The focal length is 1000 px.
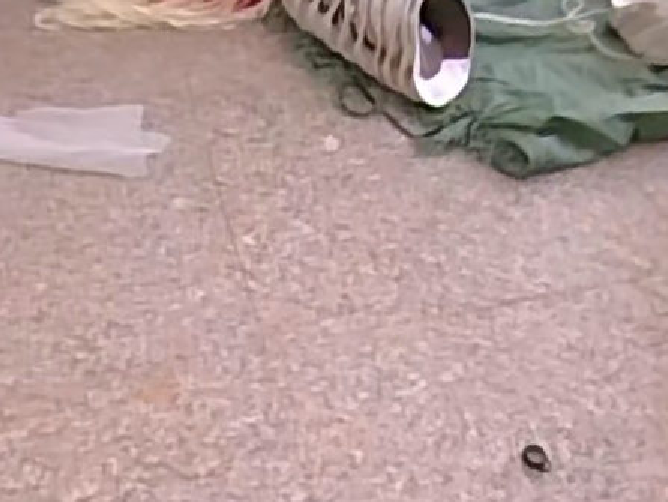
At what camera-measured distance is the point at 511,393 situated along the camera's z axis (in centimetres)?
114.1

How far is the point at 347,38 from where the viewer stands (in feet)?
5.315

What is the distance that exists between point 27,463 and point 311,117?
708mm

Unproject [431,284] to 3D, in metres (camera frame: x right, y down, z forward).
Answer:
(0.124, 0.043, 1.272)

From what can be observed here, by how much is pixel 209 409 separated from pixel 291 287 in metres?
0.215

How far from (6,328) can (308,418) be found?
0.381 m

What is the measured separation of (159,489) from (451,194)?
60.3cm

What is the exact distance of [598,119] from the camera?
1.447 m

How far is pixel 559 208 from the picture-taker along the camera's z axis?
1.403 meters

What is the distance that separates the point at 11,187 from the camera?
1.391m

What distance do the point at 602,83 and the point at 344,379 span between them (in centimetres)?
76.0

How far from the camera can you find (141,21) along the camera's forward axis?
67.64 inches

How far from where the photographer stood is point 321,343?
3.916 ft

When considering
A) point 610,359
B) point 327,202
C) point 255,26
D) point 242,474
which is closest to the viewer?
point 242,474

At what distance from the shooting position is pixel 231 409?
111.0 cm

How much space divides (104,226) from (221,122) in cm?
28.2

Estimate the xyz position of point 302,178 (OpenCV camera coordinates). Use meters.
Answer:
(-0.045, -0.104, 1.430)

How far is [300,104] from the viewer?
1563mm

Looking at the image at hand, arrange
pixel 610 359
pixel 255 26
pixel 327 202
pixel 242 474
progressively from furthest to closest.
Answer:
pixel 255 26 → pixel 327 202 → pixel 610 359 → pixel 242 474

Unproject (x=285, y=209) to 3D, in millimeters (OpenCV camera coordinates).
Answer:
(-66, -56, 1373)

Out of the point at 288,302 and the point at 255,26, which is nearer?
the point at 288,302

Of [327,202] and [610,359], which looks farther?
[327,202]

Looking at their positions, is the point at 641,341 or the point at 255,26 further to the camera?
the point at 255,26
